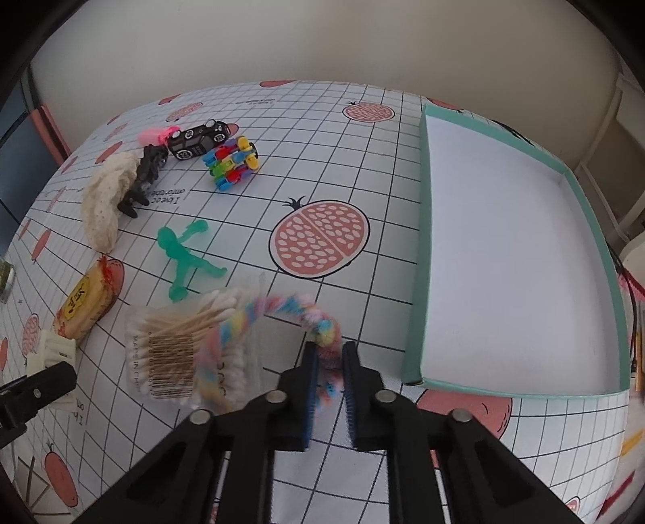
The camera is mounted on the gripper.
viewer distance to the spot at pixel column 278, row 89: 30 cm.
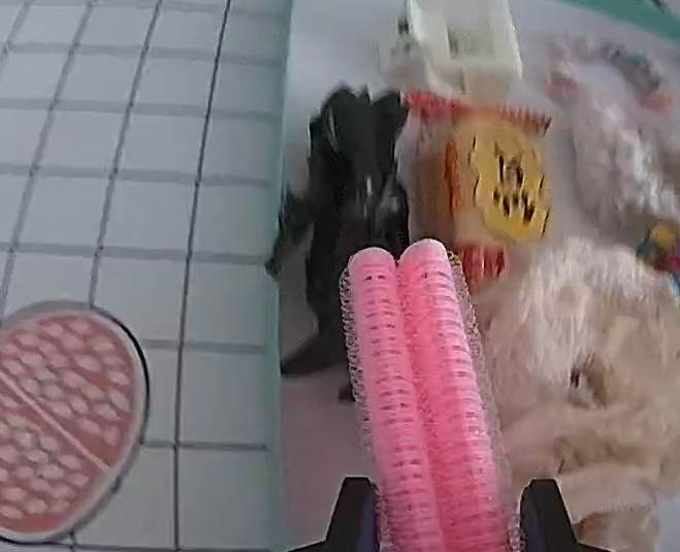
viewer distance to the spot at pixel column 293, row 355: 18 cm.
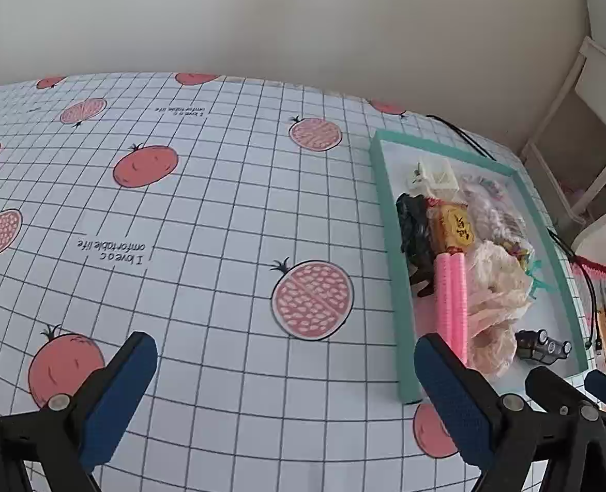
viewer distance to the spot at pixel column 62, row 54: 38 cm.
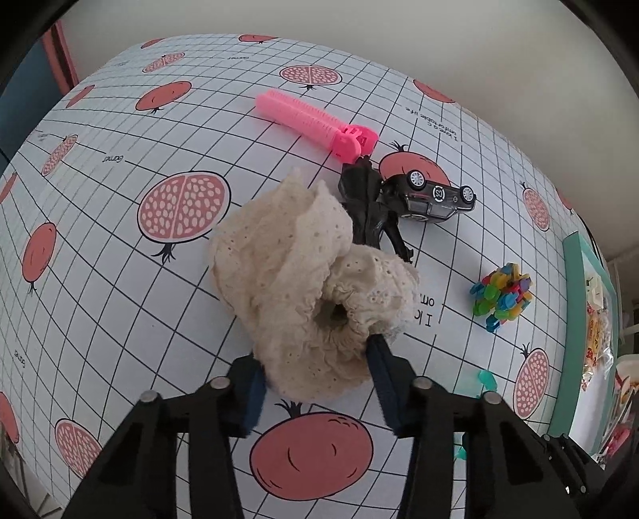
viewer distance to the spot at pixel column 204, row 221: 14 cm.
